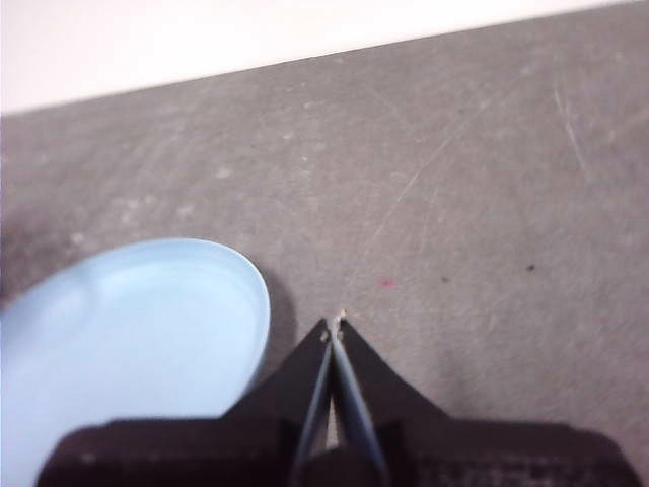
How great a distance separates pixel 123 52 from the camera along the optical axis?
733 millimetres

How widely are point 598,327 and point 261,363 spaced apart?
18.4 cm

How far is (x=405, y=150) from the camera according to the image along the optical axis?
431mm

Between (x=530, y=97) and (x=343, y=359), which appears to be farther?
(x=530, y=97)

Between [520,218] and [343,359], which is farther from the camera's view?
[520,218]

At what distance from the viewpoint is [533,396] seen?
0.730 ft

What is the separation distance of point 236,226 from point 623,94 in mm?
383

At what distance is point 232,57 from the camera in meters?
0.733

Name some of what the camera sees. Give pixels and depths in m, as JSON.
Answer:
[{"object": "blue plate", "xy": [133, 336], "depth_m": 0.304}]

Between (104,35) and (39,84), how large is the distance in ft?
0.516

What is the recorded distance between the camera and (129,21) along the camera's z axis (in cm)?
70.3

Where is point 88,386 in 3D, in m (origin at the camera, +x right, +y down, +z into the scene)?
(-0.147, 0.087, 0.277)

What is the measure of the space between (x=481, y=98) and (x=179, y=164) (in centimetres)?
33.1

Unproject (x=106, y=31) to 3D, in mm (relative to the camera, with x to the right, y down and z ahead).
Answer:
(-350, -327, 713)

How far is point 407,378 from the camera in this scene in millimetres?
243

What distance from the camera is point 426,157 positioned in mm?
414

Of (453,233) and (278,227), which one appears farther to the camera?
(278,227)

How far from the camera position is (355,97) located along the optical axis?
55.5 cm
